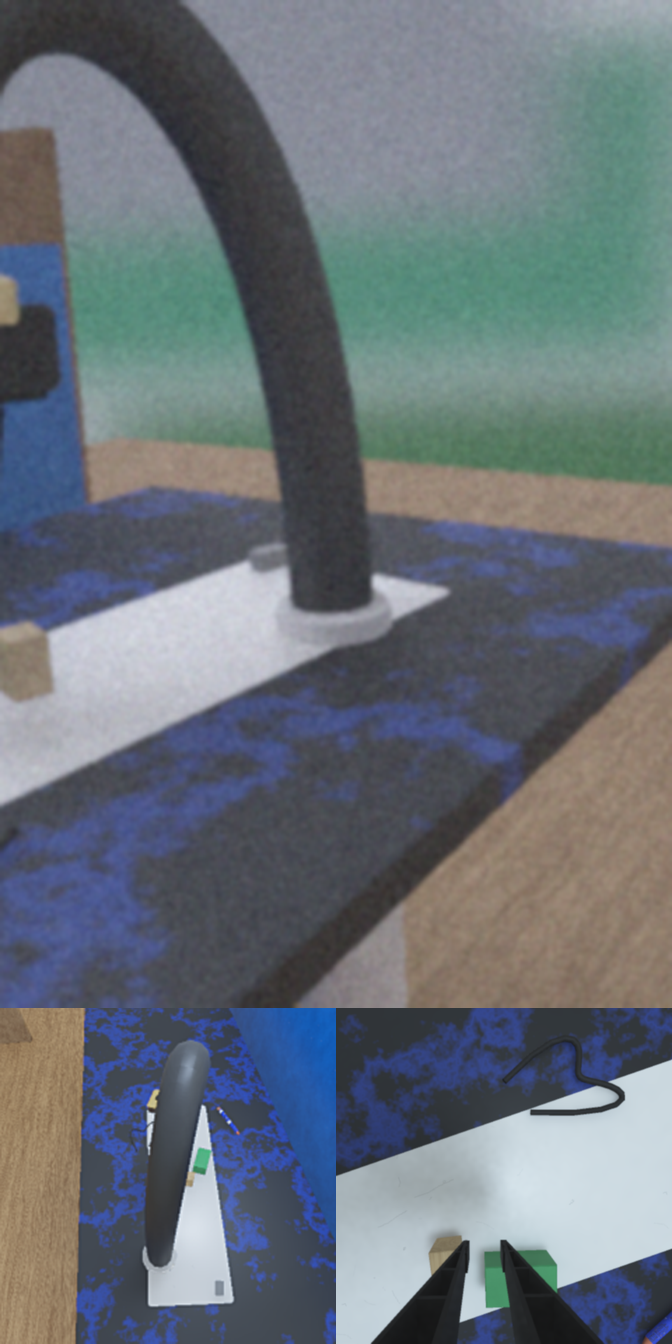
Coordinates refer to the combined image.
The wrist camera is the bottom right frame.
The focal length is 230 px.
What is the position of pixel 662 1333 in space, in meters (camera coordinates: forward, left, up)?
(0.282, -0.187, -0.186)

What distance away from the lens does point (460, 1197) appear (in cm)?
25.6

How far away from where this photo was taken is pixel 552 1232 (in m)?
0.270

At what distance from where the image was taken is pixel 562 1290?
277mm

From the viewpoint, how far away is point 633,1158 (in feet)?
0.898

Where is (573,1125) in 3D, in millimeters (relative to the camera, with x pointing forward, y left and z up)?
(264, -79, 57)

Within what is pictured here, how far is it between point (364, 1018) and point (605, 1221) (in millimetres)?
354

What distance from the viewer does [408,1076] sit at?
0.791 ft

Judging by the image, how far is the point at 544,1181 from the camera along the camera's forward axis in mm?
265

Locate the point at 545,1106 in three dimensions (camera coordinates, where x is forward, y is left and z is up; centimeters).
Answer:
(25.9, -4.6, 7.9)

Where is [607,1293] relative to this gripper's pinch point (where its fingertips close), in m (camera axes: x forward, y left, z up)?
(0.128, -0.137, -0.092)

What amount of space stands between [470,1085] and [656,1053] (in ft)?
0.697

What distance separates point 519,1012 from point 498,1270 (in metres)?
0.275

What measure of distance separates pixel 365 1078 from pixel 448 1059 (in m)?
0.094

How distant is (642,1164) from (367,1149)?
0.317m

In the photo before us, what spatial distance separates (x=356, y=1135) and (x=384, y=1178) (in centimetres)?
5.7

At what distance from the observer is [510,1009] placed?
0.248m

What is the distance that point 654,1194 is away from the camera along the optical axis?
0.917 ft

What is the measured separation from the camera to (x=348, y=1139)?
0.239 meters
